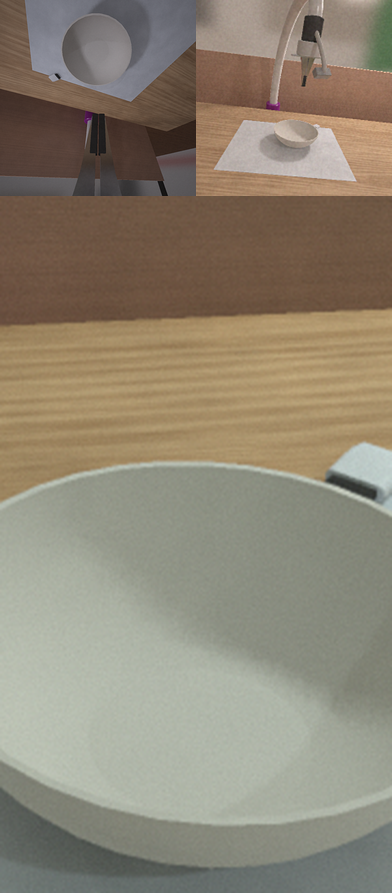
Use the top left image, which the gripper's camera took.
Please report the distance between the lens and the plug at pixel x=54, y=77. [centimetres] 35.6 centimetres
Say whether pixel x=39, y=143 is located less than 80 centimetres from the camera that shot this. yes
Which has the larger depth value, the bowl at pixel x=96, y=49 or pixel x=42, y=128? pixel x=42, y=128
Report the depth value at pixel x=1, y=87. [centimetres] 41.0 centimetres
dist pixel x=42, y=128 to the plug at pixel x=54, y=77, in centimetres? 36.3 centimetres
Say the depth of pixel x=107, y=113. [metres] 0.552 metres
